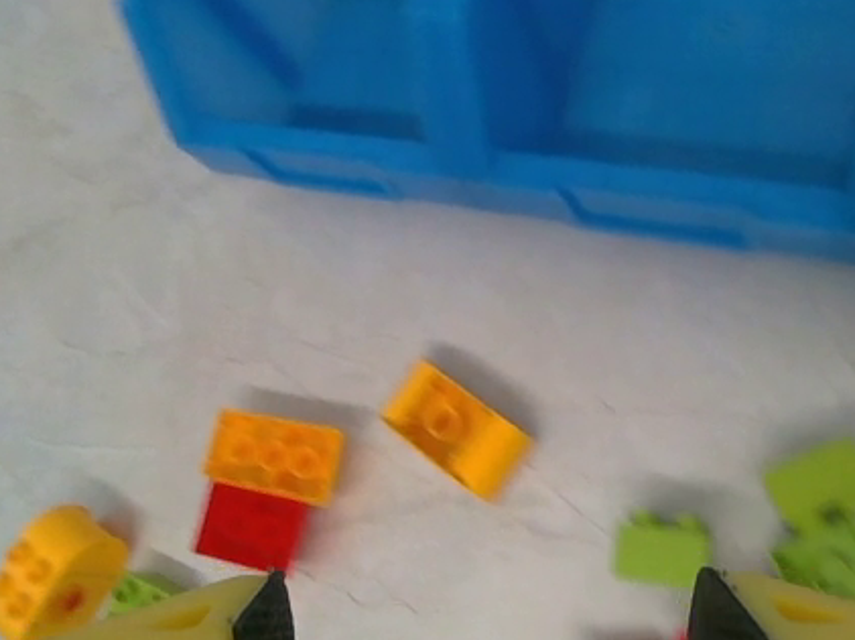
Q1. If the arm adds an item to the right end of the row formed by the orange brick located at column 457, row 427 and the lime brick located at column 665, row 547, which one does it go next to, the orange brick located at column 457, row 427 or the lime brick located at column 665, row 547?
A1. The lime brick

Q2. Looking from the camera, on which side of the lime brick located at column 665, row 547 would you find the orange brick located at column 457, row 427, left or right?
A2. Left

